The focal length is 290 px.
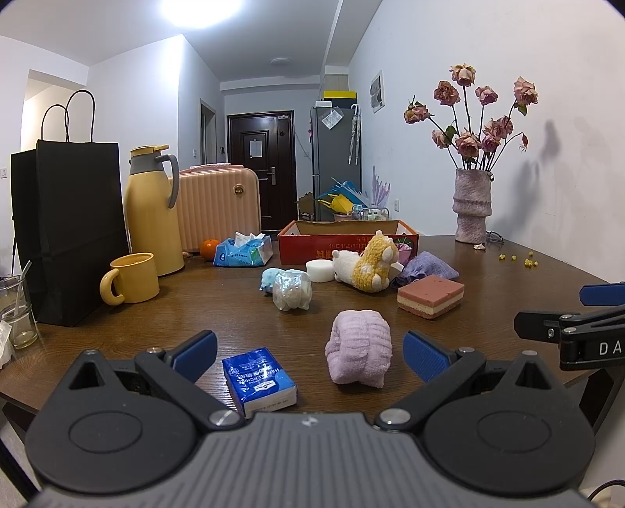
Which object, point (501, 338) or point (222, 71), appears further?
point (222, 71)

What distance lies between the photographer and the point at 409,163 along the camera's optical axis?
1.885 m

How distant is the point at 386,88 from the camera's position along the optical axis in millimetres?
2117

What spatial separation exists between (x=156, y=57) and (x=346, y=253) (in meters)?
3.378

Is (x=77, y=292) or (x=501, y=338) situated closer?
(x=501, y=338)

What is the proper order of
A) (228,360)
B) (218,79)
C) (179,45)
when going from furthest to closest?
(218,79) > (179,45) > (228,360)

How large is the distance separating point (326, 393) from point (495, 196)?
3.556 ft

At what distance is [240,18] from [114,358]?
330.7 cm

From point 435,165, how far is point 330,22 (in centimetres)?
231.8

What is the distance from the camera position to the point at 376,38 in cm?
209.5

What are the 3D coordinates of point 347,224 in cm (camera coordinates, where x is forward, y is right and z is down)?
(89.0, 11.0, -11.3)

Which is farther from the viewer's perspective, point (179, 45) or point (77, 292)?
point (179, 45)

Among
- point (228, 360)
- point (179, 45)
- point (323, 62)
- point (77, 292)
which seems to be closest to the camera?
point (228, 360)

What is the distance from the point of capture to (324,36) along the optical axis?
2.788m

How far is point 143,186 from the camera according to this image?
0.579 m

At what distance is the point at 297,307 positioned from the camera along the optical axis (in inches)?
17.78

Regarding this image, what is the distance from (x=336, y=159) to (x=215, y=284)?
300.5cm

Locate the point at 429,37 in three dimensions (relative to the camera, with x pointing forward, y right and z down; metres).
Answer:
(1.221, 0.684, -1.299)

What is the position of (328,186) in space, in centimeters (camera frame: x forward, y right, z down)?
(336.4, 20.1, -87.7)

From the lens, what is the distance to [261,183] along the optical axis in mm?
4968

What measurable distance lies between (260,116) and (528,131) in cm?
471.8

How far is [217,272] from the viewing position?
0.660 meters

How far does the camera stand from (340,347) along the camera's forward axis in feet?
0.953
